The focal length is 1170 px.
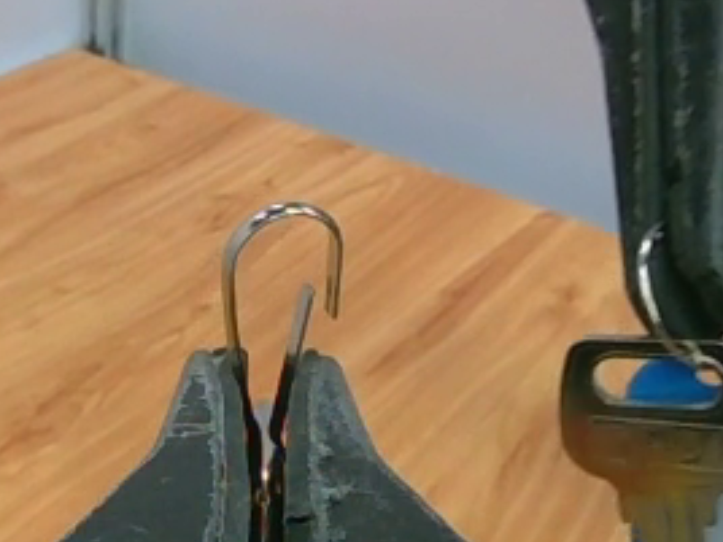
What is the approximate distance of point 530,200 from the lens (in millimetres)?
922

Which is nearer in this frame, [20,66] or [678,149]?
[678,149]

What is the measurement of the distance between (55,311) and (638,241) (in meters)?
0.556

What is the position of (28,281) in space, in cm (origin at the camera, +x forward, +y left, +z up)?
(68.1, 19.9, -0.6)

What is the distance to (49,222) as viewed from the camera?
74.8 centimetres

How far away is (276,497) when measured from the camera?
100mm

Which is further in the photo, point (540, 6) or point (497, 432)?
point (540, 6)

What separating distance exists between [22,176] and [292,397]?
71.0 centimetres

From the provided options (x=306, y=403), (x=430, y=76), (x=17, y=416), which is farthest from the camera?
(x=430, y=76)

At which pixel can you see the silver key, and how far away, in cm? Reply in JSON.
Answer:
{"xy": [662, 454], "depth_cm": 14.2}

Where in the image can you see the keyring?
(281, 217)

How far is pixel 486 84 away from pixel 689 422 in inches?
30.70

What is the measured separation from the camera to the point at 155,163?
840 mm

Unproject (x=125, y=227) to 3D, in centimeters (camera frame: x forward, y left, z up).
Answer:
(75.1, 15.5, 2.8)

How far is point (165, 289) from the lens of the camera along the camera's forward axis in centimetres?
69.5

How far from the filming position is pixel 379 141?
0.970m

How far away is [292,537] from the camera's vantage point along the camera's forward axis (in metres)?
0.090

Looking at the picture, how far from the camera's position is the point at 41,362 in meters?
0.616

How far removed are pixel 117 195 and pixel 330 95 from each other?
25.4 centimetres
